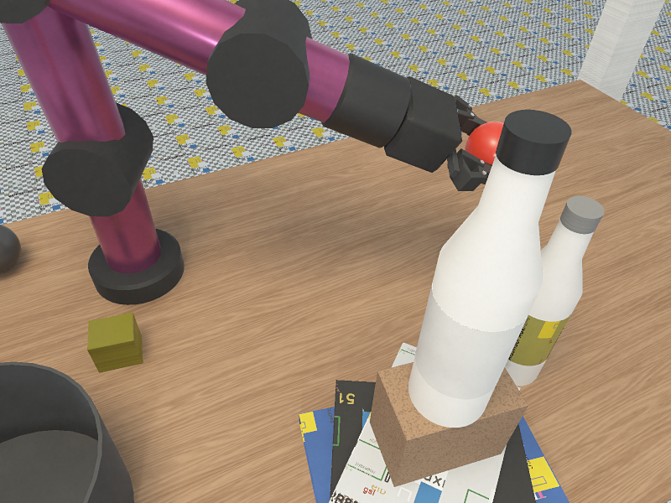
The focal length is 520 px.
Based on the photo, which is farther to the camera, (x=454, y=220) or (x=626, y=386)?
(x=454, y=220)

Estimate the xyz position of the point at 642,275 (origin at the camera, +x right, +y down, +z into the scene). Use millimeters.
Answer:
(415, 32, 706)

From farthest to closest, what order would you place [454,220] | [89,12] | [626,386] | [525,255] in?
[454,220]
[626,386]
[89,12]
[525,255]

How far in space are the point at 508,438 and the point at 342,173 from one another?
1.708 ft

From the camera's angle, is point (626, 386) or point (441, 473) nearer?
point (441, 473)

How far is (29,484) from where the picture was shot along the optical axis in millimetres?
482

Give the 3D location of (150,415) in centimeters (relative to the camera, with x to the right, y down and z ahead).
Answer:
(-19.1, 16.9, 53.9)

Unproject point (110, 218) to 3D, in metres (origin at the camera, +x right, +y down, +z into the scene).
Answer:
(-0.246, -0.036, 0.571)

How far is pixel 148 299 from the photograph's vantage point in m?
0.639

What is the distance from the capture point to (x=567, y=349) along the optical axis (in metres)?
0.615

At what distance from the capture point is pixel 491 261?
0.901 ft

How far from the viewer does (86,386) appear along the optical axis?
56.0 cm

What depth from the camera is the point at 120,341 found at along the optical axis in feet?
1.800

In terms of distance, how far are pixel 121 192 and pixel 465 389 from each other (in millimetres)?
385

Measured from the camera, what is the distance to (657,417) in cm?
55.5

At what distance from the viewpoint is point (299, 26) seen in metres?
0.458

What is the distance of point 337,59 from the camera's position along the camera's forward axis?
46.0 centimetres

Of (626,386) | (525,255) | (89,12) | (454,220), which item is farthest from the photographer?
(454,220)

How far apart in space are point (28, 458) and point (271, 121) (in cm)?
39.3

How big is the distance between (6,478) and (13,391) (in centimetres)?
8.8

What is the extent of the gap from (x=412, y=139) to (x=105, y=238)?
36.2 cm

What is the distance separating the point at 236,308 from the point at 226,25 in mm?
336

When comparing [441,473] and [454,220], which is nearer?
[441,473]
